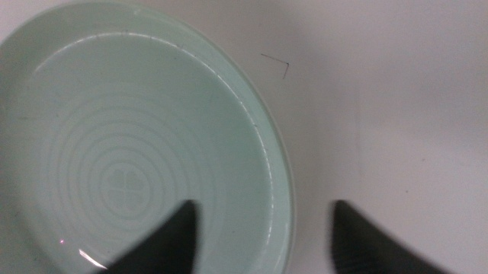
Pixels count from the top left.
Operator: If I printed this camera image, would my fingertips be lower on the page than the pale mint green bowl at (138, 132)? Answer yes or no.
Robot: Yes.
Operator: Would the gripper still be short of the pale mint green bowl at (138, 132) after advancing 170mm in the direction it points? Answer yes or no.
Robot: No.
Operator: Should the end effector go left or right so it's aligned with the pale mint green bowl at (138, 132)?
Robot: Left.
